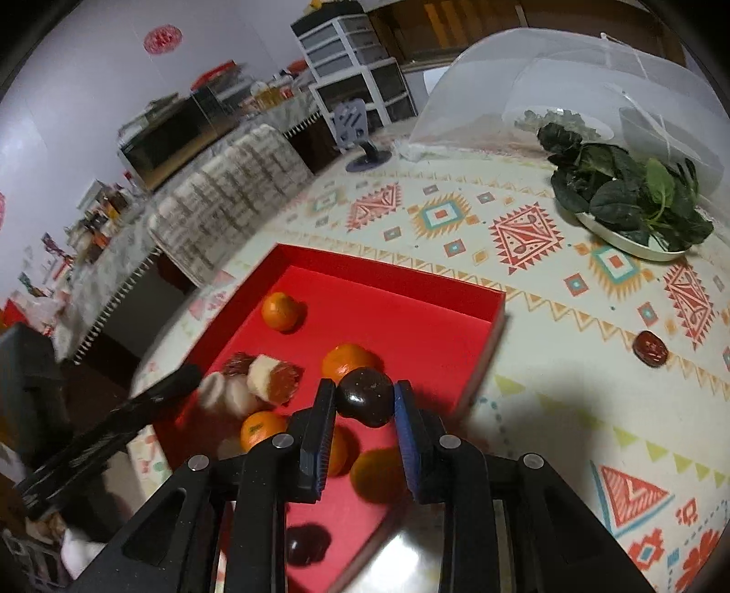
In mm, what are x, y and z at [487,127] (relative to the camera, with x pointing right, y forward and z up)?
(180, 301, 265)

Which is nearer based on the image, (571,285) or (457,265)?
(571,285)

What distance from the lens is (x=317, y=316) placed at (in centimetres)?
24.4

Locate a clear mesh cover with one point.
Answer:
(548, 78)

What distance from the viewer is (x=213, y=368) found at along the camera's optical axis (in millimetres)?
256

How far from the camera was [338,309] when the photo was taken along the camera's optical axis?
23.9 cm

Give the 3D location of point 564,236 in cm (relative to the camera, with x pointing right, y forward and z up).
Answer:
(18.5, 19.8, 7.2)

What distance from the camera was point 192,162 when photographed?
904 mm

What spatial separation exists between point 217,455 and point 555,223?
367 mm

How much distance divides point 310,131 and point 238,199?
1003 mm

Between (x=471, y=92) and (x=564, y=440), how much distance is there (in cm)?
43.5

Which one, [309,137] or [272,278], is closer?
[272,278]

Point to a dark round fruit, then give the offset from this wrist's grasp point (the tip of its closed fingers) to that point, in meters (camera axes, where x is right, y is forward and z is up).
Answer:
[365,397], offset (0.001, -0.010, 0.000)

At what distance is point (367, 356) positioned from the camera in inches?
7.02

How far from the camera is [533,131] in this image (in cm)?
26.1

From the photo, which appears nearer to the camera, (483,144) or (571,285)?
(571,285)

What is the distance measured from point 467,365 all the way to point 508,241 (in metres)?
0.13

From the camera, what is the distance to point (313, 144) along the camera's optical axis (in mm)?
1300

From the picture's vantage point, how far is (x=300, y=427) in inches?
3.43
